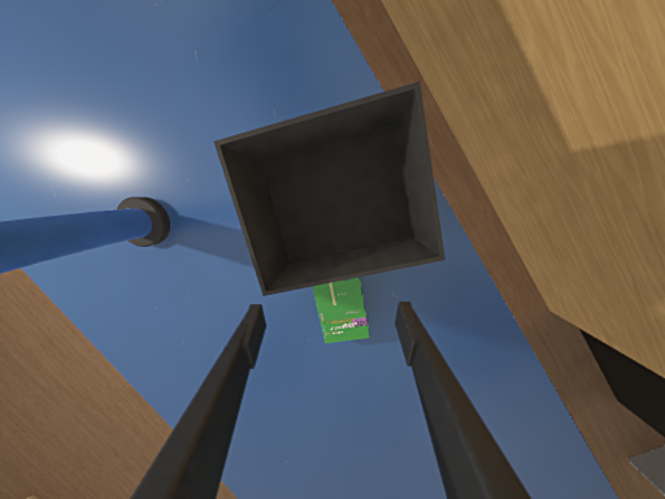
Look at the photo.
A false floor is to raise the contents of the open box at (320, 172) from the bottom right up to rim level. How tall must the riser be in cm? 12.8
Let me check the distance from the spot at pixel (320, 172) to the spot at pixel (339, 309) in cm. 23.7
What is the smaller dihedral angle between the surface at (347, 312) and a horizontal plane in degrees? 0
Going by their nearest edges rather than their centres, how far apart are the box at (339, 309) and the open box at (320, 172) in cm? 1.6
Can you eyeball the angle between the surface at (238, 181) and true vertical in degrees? 1
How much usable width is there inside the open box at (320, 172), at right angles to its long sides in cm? 18.4
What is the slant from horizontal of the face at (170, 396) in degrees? 0
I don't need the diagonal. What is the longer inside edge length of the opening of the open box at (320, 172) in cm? 22.2
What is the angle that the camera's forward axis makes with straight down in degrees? 14
